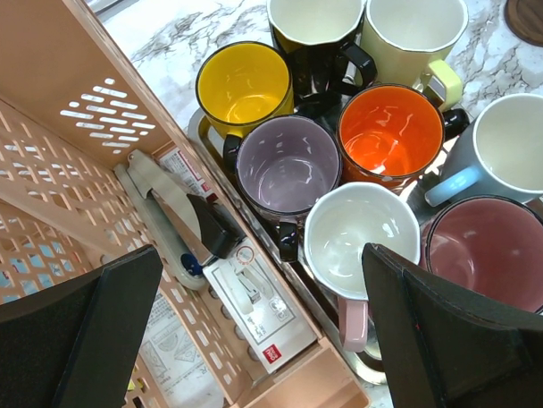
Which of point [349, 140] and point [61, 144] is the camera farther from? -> Point [349, 140]
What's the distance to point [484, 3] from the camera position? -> Approximately 41.4 cm
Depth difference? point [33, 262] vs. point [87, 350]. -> Approximately 20.2 cm
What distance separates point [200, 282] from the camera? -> Approximately 32.4 cm
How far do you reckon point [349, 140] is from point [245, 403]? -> Approximately 26.2 cm
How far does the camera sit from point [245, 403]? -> Approximately 25.1 cm
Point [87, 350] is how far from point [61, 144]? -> Approximately 23.3 cm
